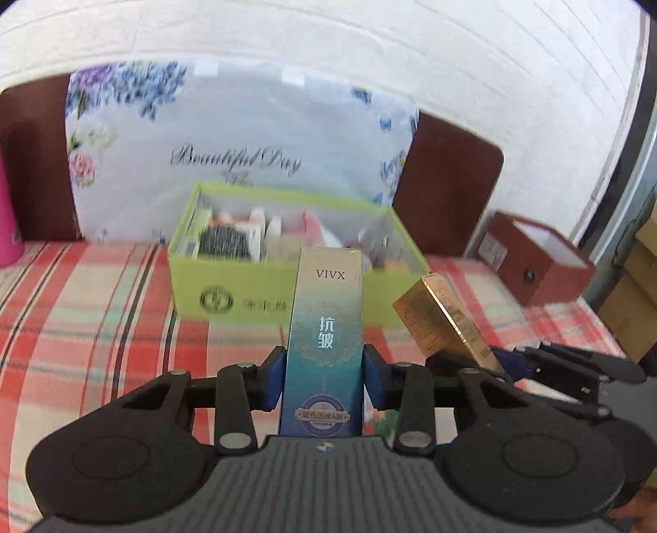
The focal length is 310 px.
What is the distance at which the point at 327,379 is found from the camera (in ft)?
0.423

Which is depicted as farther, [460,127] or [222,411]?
[460,127]

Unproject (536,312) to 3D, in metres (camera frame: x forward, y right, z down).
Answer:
(0.485, 0.414, 0.069)

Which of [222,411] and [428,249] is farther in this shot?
[428,249]

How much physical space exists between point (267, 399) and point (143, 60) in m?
0.395

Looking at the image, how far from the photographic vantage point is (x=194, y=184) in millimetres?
365

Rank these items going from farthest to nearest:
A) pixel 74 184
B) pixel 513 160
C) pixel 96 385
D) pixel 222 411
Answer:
pixel 513 160 > pixel 74 184 > pixel 96 385 > pixel 222 411

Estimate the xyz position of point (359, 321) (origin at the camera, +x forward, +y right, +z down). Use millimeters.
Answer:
(148, 18, 22)

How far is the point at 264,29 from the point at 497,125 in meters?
0.415

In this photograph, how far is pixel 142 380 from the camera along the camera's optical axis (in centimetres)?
23.7

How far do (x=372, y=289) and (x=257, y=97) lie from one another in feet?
0.868

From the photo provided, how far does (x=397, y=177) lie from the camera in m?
0.435

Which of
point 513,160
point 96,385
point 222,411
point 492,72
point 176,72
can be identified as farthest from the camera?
point 513,160

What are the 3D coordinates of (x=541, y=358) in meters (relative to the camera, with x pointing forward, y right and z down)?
(0.150, 0.135, 0.050)

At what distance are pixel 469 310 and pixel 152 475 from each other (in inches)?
18.66

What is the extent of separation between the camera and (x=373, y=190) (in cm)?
44.0

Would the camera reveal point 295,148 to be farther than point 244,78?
Yes

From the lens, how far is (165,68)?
0.260 meters

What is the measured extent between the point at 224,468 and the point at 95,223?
448 mm

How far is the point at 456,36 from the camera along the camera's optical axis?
0.319m

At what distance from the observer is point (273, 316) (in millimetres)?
322

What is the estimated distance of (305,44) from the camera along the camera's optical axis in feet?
0.992

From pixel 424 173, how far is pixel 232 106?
301mm
